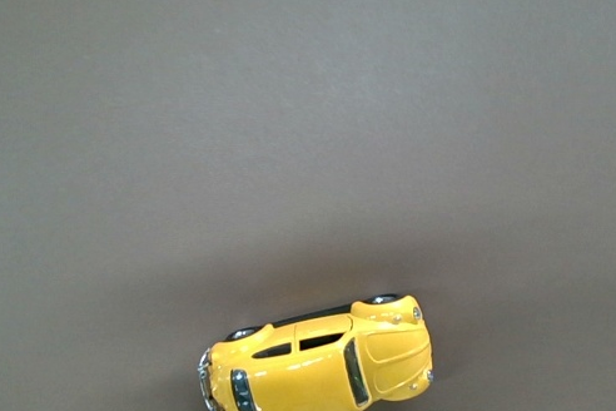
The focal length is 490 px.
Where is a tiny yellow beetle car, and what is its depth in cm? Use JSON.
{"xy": [303, 371], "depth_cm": 20.7}
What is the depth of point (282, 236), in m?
0.23
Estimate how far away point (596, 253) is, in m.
0.23
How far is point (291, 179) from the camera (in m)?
0.23
